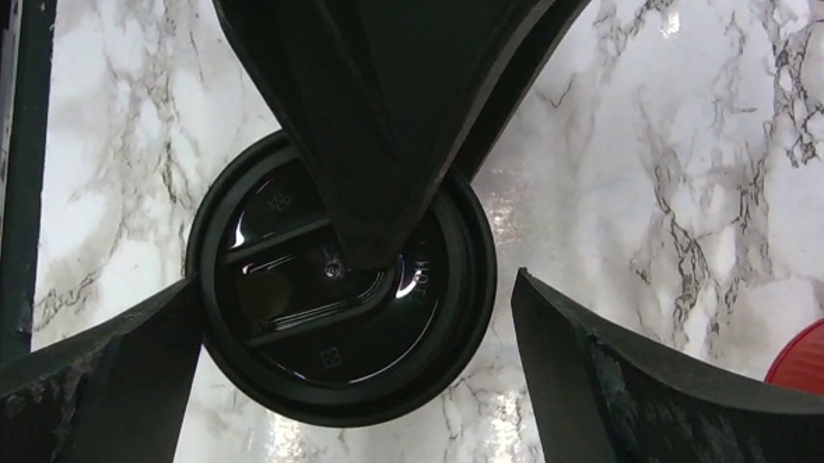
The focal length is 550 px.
<question>The red cup within 11 centimetres of the fingers' ends?</question>
<answer>no</answer>
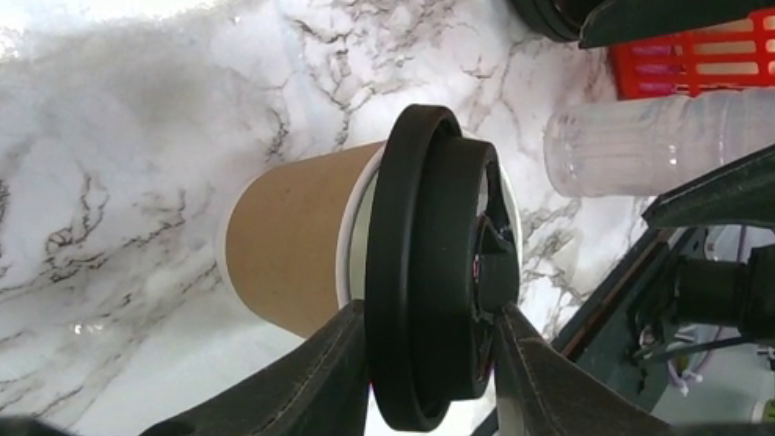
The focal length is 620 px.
<question>The black lid at [441, 243] within 1 centimetre of the fingers' ends?</question>
<answer>no</answer>
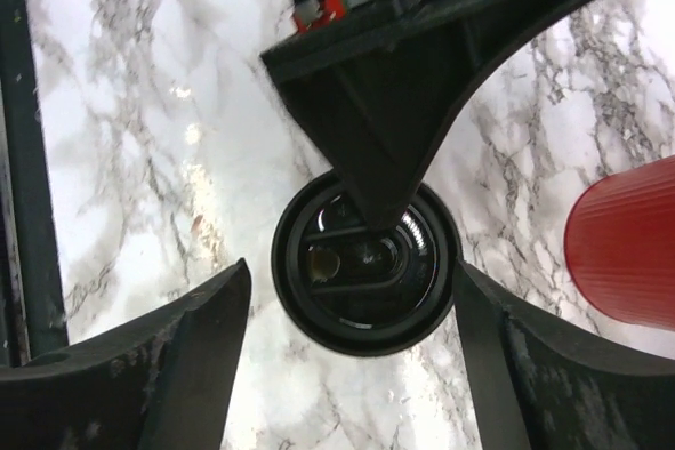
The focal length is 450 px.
<question>The red cup within 7 centimetres of the fingers' ends?</question>
<answer>no</answer>
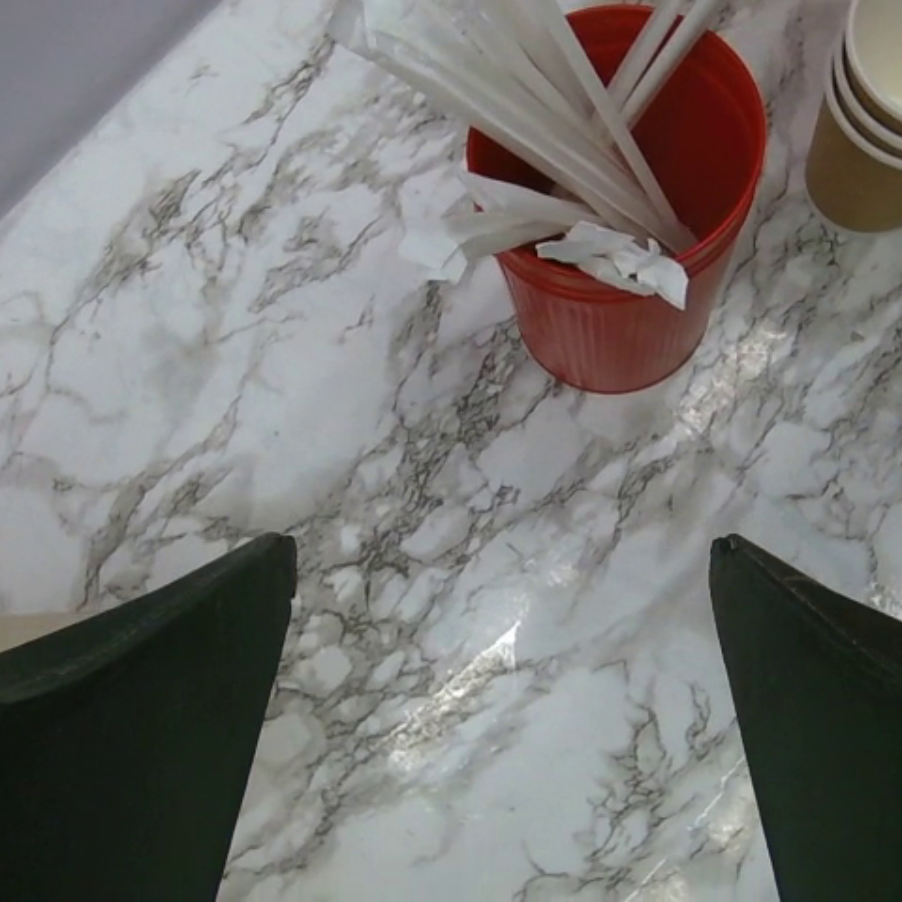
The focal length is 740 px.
<question>The red cup at [607, 339] within 40 centimetres of the fingers' ends?</question>
<answer>yes</answer>
